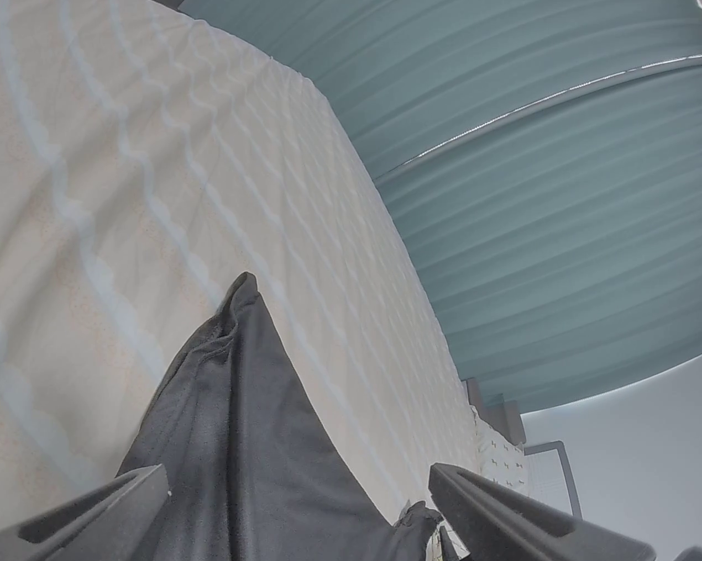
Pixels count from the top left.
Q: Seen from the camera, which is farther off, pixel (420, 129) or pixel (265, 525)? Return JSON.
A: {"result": "pixel (420, 129)"}
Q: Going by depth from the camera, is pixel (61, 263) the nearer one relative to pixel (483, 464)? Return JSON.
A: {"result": true}
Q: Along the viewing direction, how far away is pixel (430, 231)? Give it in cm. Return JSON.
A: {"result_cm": 147.2}
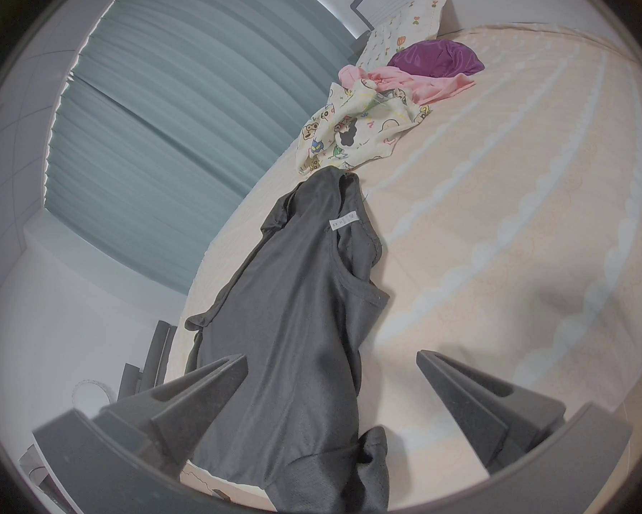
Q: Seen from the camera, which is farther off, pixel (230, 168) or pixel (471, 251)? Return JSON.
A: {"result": "pixel (230, 168)"}
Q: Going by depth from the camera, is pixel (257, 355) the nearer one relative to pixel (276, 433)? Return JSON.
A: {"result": false}
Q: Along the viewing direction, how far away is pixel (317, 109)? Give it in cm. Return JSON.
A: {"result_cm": 126.8}
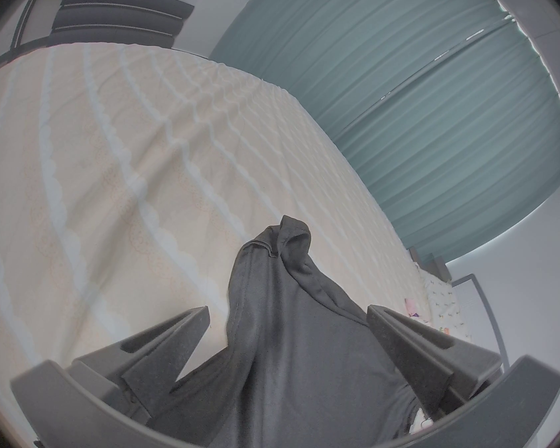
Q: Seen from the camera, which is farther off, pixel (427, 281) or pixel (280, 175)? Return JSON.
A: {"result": "pixel (427, 281)"}
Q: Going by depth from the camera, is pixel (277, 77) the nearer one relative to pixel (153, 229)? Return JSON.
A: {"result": false}
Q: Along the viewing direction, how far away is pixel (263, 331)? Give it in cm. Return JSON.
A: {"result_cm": 15.3}
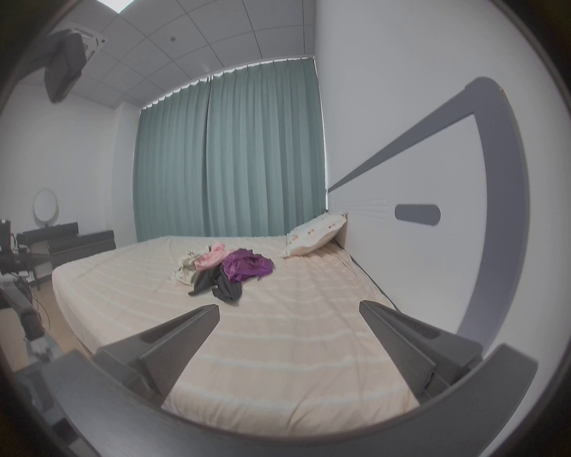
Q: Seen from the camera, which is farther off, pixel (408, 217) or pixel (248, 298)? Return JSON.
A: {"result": "pixel (248, 298)"}
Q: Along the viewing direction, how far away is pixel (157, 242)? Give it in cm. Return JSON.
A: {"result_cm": 138.4}
